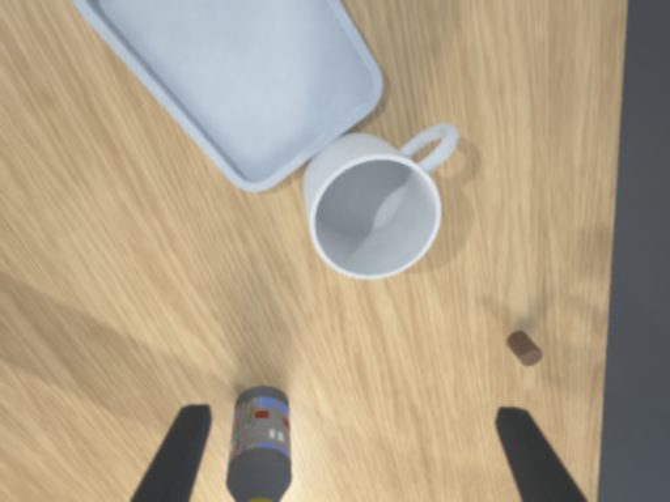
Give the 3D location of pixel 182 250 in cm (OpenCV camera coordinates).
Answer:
(-12.7, -0.1, 33.0)

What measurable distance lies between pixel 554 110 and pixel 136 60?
0.312m

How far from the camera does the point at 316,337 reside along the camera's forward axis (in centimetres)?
38.8

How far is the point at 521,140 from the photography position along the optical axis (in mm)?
327

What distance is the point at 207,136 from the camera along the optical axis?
290 mm

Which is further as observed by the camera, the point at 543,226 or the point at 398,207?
the point at 543,226

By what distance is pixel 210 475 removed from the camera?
454 millimetres

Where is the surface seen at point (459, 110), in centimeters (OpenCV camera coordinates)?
(9.8, -11.0, 31.0)

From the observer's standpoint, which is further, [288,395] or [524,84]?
[288,395]

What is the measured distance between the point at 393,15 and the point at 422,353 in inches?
12.22

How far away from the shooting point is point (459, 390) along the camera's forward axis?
44.8cm

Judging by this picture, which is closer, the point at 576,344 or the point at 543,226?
the point at 543,226

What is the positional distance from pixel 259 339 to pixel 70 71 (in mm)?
257

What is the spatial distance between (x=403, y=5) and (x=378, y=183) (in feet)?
0.411

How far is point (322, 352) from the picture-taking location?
0.397m

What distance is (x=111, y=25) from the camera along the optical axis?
25.3 centimetres

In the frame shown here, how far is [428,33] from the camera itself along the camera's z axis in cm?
28.3
